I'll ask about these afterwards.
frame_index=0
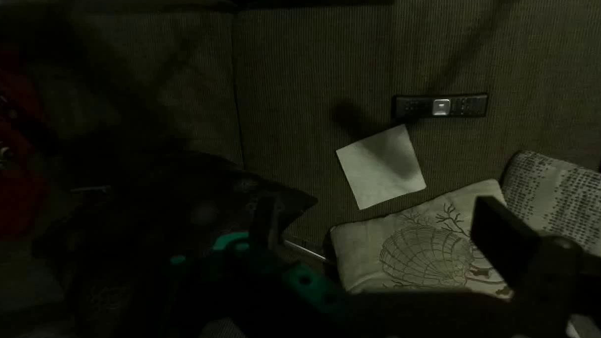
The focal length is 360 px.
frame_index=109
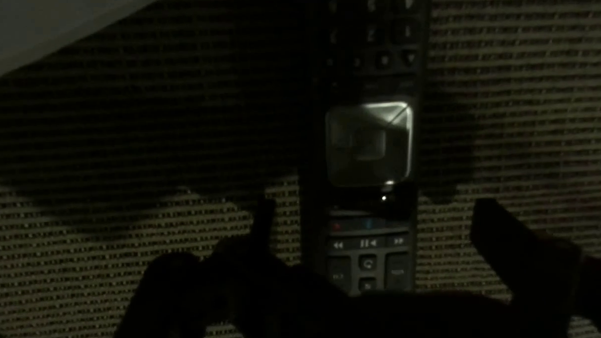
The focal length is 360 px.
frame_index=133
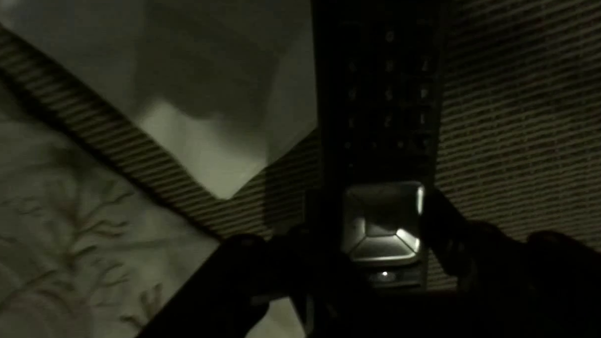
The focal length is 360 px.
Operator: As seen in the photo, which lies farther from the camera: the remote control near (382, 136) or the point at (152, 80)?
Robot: The point at (152, 80) is further away.
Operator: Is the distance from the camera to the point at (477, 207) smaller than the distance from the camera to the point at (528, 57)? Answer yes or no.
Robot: no
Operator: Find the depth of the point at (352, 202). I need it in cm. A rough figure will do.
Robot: It's roughly 15 centimetres from the lens.
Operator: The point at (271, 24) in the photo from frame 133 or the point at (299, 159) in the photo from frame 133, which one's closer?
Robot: That would be the point at (271, 24) in the photo from frame 133.
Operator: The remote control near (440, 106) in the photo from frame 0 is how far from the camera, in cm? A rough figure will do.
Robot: Roughly 76 centimetres.
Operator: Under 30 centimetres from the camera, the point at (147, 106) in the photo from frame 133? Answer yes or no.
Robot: yes
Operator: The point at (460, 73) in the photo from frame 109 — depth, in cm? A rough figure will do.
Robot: Its depth is about 16 centimetres.
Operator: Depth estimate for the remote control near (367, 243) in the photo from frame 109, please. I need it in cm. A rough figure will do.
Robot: That's 16 centimetres.
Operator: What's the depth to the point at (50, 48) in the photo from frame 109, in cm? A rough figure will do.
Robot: Depth: 14 centimetres.
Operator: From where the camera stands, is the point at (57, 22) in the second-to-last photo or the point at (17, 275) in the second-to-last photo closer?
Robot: The point at (57, 22) in the second-to-last photo is closest.
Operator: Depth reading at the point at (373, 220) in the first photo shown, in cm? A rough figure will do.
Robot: About 87 centimetres from the camera.
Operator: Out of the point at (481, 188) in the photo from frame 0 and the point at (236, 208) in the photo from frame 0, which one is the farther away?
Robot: The point at (481, 188) in the photo from frame 0, by depth.
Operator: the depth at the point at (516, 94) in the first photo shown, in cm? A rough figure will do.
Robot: 75 centimetres from the camera.
